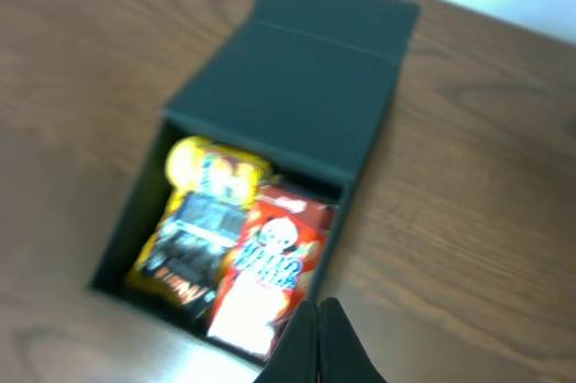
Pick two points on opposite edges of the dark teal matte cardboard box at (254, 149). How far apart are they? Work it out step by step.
True size ≈ 20.0 cm
Edges: (164, 111), (354, 191)
Size in pixels = √((354 - 164)² + (191 - 111)²) = 206 px
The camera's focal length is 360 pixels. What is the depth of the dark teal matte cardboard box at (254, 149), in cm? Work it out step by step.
Distance from the camera = focal length · true size / size in pixels = 360 · 20.0 / 206 = 35.0 cm
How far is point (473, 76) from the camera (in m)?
0.40
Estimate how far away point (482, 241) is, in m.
0.37
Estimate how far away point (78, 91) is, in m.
0.45
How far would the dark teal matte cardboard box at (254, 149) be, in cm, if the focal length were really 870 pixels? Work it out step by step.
Distance from the camera = focal length · true size / size in pixels = 870 · 20.0 / 206 = 84.5 cm
